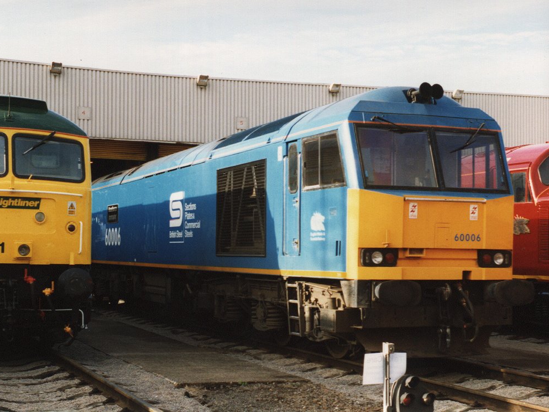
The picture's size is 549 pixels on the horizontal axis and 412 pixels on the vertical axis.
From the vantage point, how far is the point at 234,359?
33.1 ft

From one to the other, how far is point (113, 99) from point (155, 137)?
1.78 metres

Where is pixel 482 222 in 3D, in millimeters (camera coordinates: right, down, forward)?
(2488, 198, 8697)

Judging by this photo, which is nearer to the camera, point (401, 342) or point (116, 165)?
point (401, 342)

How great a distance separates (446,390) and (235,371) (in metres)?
2.61

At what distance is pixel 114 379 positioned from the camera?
8371 mm

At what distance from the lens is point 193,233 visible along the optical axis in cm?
1250

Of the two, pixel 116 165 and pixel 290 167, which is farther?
pixel 116 165

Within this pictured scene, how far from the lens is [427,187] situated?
8.57 m

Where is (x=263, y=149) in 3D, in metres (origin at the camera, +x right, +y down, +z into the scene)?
(-0.16, -0.80, 10.30)

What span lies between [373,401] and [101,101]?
17.6 m

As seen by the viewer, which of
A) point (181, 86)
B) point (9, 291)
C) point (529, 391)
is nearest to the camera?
point (529, 391)

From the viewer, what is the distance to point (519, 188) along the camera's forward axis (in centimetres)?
1242

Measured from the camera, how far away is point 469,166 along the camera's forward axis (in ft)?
29.2

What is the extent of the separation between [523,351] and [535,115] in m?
17.2

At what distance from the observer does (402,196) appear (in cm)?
834

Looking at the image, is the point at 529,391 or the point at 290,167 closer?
the point at 529,391

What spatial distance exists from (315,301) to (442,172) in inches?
86.3

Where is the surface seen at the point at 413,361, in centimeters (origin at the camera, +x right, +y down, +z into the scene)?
(186, 208, 973)

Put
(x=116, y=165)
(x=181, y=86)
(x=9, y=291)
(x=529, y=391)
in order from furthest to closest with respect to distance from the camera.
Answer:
(x=116, y=165), (x=181, y=86), (x=9, y=291), (x=529, y=391)

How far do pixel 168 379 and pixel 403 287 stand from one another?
2869 millimetres

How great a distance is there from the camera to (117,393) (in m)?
7.39

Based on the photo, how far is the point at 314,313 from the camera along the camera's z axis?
29.4 feet
